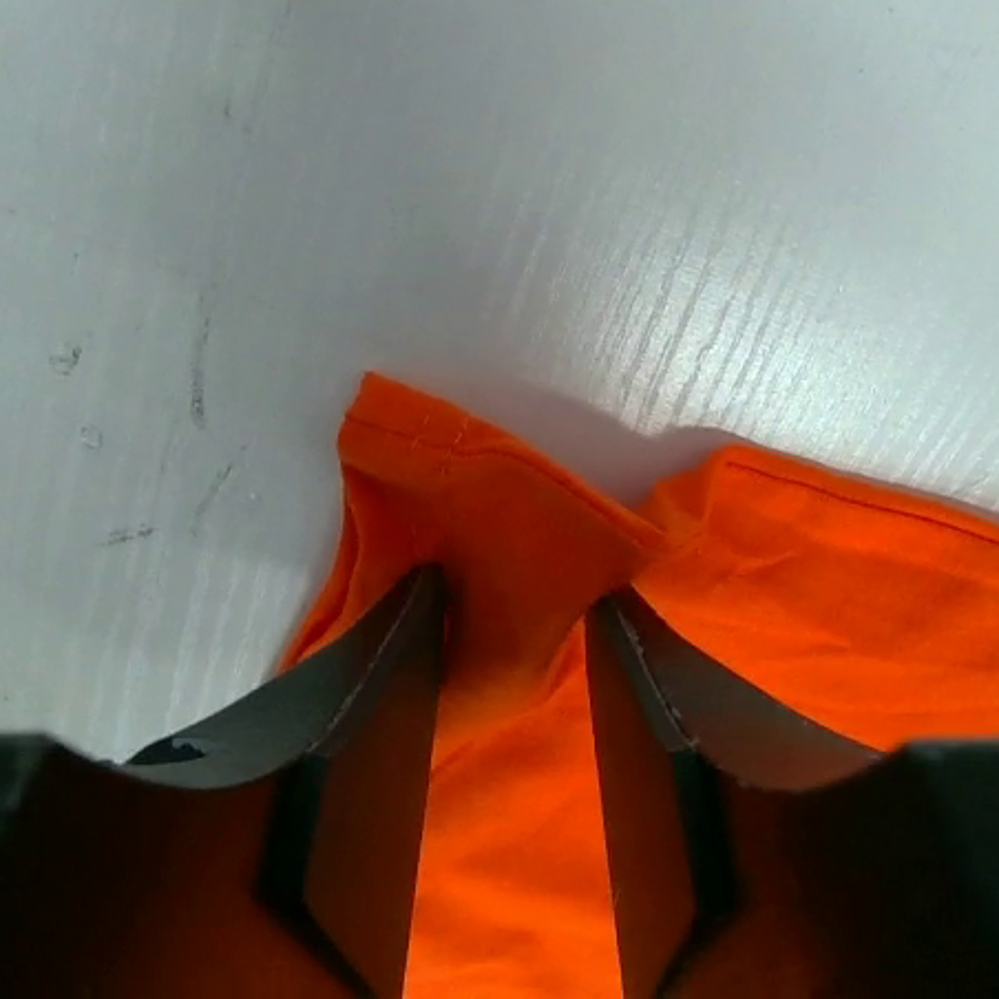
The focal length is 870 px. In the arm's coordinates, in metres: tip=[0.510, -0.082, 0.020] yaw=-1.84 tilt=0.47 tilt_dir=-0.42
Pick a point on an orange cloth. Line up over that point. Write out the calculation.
Orange cloth: pixel (900, 617)
Where the gripper would land: (509, 582)
Gap right in the picture ≈ 0.071 m
Gap up in the picture ≈ -0.009 m
Picture right, in the arm's axes = (cos(yaw), sin(yaw)) = (cos(-1.84), sin(-1.84)) = (-0.266, -0.964)
Picture up, in the arm's axes = (-sin(yaw), cos(yaw)) = (0.964, -0.266)
Move = gap right × picture right + gap up × picture up = 0.071 × (-0.266, -0.964) + (-0.009) × (0.964, -0.266) = (-0.028, -0.066) m
Target = tip + move = (0.510, -0.082) + (-0.028, -0.066) = (0.482, -0.148) m
Distance to move = √((-0.028)² + (-0.066)²) = 0.072 m
Lined up before the move (within 0.02 m)? 0.072 ≥ 0.02, so no
